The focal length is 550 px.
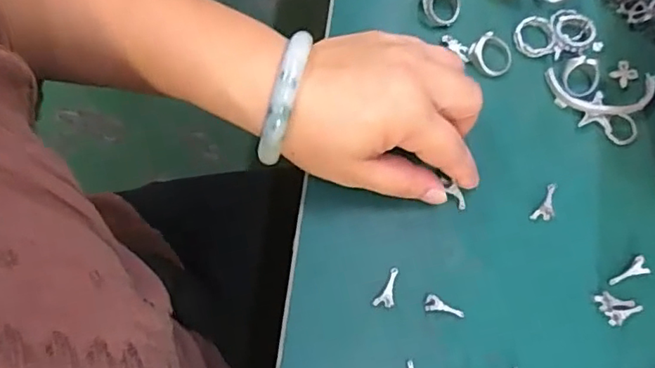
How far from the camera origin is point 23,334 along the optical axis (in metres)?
0.171

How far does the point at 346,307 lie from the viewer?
11.59 inches

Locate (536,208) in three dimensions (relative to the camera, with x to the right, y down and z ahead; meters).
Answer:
(0.117, 0.014, 0.308)

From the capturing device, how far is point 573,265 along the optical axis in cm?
30.2

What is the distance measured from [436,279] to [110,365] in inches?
6.63

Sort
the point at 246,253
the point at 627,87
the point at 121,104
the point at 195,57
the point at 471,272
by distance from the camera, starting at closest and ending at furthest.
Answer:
the point at 195,57, the point at 471,272, the point at 627,87, the point at 246,253, the point at 121,104

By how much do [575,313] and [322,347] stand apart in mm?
136

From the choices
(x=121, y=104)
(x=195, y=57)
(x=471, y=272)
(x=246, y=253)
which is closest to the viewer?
(x=195, y=57)

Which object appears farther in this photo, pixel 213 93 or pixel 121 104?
pixel 121 104

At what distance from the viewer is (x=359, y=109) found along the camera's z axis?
0.250 m

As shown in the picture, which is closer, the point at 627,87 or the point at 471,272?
the point at 471,272

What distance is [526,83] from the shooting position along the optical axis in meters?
0.327

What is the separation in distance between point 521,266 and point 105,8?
25.0 cm

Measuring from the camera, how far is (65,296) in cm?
18.7

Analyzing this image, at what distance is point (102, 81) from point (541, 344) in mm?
276

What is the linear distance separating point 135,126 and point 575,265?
3.100ft

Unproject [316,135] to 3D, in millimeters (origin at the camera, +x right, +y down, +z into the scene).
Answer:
(-5, -23, 257)

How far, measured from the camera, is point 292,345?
289mm

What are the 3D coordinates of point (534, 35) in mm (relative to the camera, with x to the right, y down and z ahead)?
(125, -90, 331)

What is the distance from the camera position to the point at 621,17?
340mm

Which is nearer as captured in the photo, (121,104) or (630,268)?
(630,268)

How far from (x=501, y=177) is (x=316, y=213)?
10.6cm

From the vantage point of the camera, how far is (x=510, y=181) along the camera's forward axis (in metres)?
0.311
